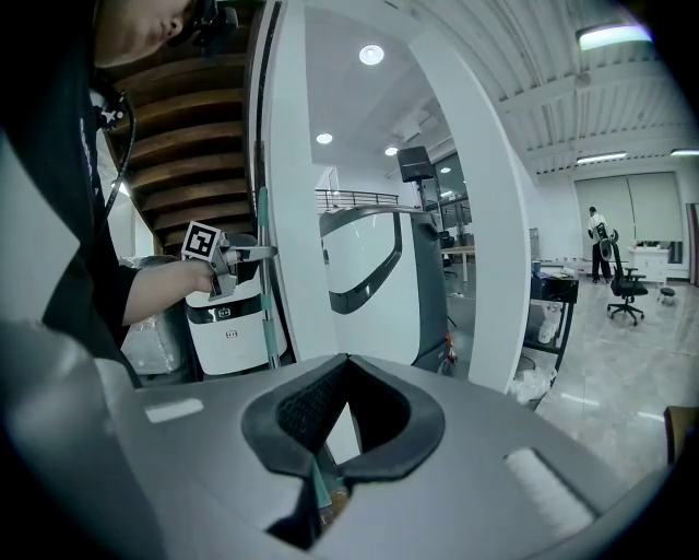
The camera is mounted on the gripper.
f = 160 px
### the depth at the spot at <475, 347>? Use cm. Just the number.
73.2

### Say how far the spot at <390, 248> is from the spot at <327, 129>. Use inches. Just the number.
225.3

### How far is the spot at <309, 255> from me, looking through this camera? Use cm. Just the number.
34.5

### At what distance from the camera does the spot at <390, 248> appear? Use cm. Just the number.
72.5

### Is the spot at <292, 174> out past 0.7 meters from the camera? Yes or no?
No.

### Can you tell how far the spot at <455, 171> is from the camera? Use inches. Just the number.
194.8

